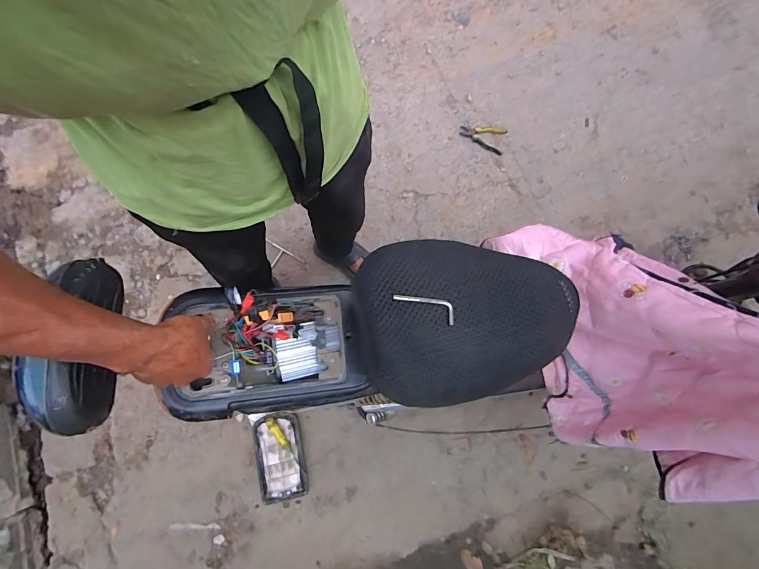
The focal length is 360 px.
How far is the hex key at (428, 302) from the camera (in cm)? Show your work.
Edges: (393, 295), (454, 322)
True span across the view ≈ 8.2 cm
Apparent span = sqrt((454 - 393)^2 + (322 - 295)^2) = 67 px
Depth = focal length * true span / apparent span = 360 * 8.2 / 67 = 44.1 cm
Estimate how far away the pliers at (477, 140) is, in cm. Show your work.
Edges: (462, 125), (503, 134)
True span across the view ≈ 16.6 cm
Apparent span = sqrt((503 - 462)^2 + (134 - 125)^2) = 42 px
Depth = focal length * true span / apparent span = 360 * 16.6 / 42 = 142.3 cm
